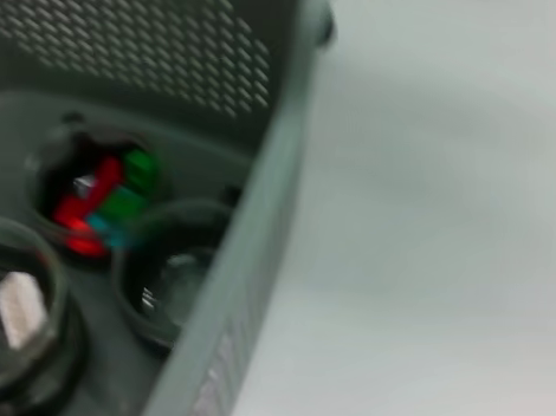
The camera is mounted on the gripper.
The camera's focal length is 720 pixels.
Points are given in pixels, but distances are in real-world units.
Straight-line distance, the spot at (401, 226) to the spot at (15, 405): 22.2 cm.
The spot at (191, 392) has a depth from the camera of 20.8 cm.
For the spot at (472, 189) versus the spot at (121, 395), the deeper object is the spot at (472, 189).
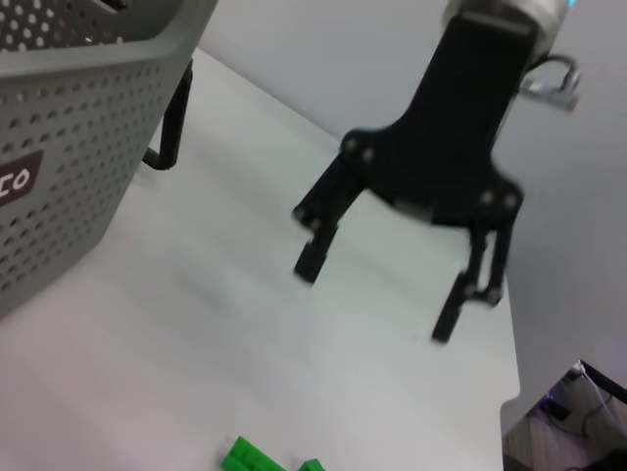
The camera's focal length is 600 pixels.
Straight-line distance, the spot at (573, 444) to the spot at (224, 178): 206.8 cm.
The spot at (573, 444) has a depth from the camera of 217.2 cm.
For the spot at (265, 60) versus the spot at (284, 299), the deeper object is the spot at (265, 60).
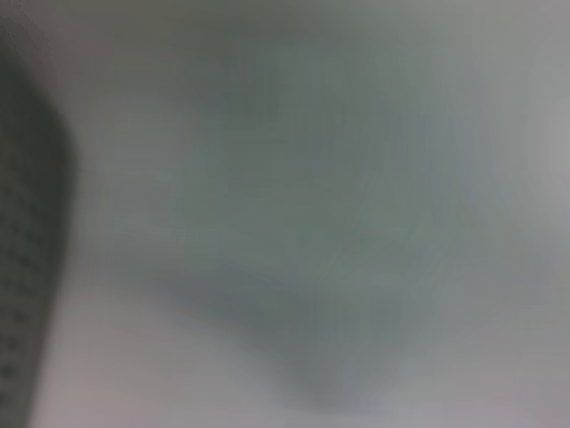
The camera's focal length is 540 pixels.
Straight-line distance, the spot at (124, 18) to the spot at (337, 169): 12.9 cm.
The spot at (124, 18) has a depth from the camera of 26.9 cm.
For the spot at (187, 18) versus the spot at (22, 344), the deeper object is the spot at (187, 18).
